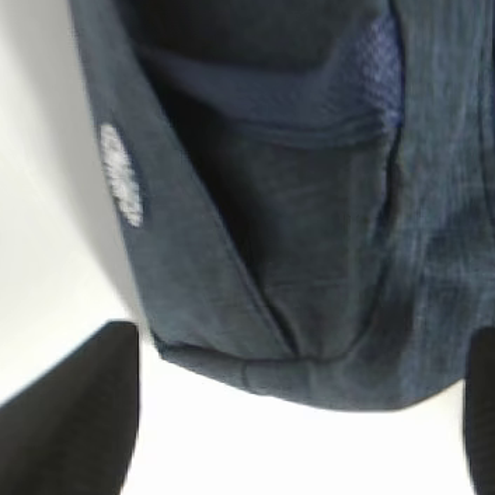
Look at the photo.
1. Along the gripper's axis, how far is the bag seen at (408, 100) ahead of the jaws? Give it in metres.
I'd say 0.032 m.
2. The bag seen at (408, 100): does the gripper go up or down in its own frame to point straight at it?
Go up.
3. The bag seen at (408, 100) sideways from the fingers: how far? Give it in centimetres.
2.1 cm to the right or so.
